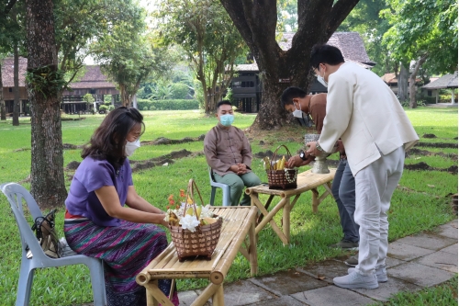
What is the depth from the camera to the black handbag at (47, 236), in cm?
302.1
